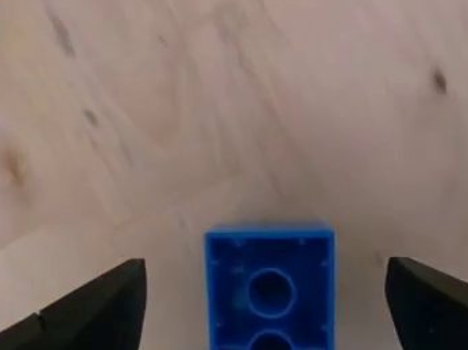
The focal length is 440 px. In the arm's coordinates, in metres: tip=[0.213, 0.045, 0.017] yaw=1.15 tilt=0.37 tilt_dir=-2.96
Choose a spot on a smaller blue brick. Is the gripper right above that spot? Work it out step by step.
Smaller blue brick: pixel (270, 263)
Where the gripper would land: (266, 273)
Offset right in the picture ≈ 0.001 m
Offset up in the picture ≈ 0.003 m
Picture right, in the arm's axes = (cos(yaw), sin(yaw)) = (cos(1.15), sin(1.15)) = (0.408, 0.913)
Picture up, in the arm's axes = (-sin(yaw), cos(yaw)) = (-0.913, 0.408)
Move = offset right × picture right + offset up × picture up = 0.001 × (0.408, 0.913) + 0.003 × (-0.913, 0.408) = (-0.002, 0.002) m
Goal = tip + move = (0.213, 0.045) + (-0.002, 0.002) = (0.211, 0.047) m
Distance to move = √((-0.002)² + 0.002²) = 0.003 m
Lined up (within 0.02 m)? 0.003 < 0.02, so yes
